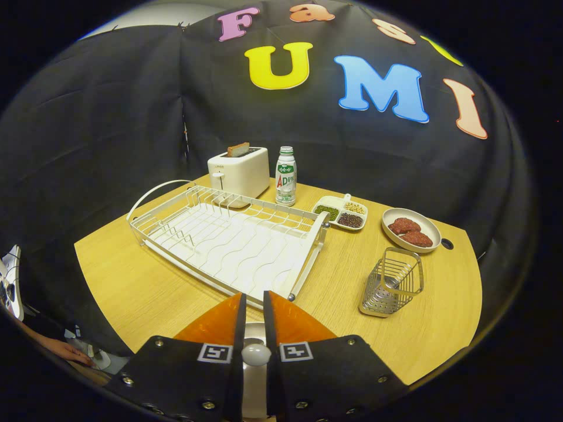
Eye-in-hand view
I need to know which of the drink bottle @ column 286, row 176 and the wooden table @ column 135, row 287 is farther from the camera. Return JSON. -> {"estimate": "drink bottle"}
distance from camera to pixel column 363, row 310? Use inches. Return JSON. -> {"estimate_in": 10.1}
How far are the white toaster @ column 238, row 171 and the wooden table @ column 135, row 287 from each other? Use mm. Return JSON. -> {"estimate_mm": 409}
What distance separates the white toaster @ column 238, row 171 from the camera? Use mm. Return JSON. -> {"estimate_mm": 492}
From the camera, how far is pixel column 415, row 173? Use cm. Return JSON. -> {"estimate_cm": 58.9}
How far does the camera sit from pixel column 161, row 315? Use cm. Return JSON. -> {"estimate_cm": 22.8}
